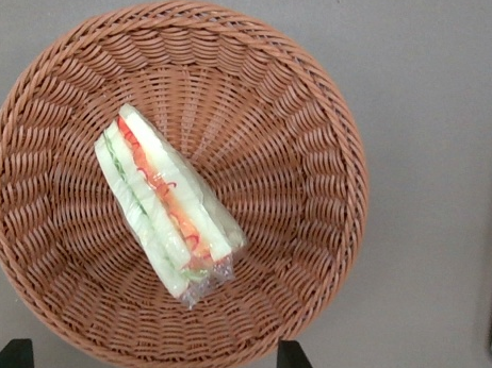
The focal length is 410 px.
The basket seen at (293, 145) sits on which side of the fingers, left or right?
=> right
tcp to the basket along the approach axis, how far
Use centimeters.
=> 19.4 cm
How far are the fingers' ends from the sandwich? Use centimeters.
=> 11.9 cm
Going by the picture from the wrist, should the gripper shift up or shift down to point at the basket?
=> up
